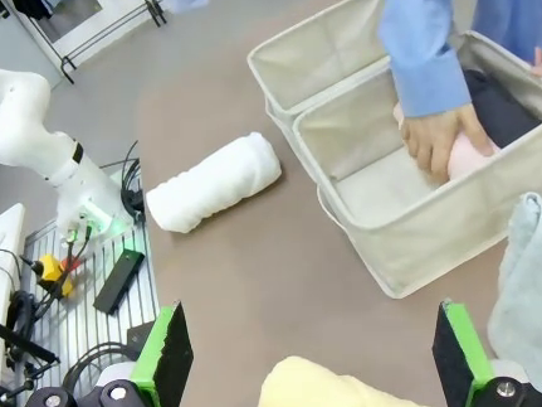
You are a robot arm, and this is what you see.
Q1. How far back from the lens is the dark grey towel at column 503, row 110?
A1. 51.1 cm

Q2. Which of the surface at column 99, row 284 and the surface at column 540, row 233 is the camera farther from?
A2. the surface at column 99, row 284

Q3. Find the distance between the surface at column 348, row 242 and the camera.
A3. 59.3 cm

Q4. The surface at column 525, row 345 and the surface at column 94, row 183: which is further from the camera?
A4. the surface at column 94, row 183

Q5. If I drew a straight line from the dark grey towel at column 503, row 110 to the surface at column 348, row 242, how long would it be?
A5. 26.5 cm

Q6. Depth reading at the surface at column 225, row 169?
A6. 67.5 cm

Q7. Where along the depth axis is the surface at column 169, row 294, counting from the camera?
A7. 66.9 cm

Q8. What is the direct line distance between the surface at column 225, row 169 and the surface at column 169, row 294?
A8. 20.6 cm

